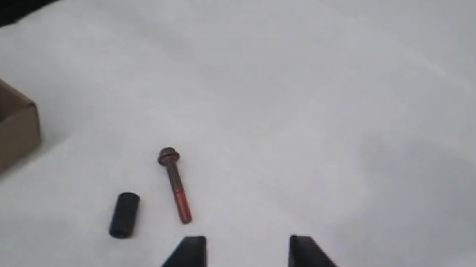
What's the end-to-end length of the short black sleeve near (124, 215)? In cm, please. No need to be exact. Somewhere around 4 centimeters.
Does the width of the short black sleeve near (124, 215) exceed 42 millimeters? no
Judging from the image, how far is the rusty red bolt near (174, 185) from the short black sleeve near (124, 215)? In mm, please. About 47 millimeters.
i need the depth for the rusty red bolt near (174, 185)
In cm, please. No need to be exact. It's roughly 34 centimeters from the lens.
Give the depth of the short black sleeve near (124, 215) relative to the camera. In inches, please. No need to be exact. It's 12 inches away.
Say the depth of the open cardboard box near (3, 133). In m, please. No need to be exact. 0.31 meters or so.
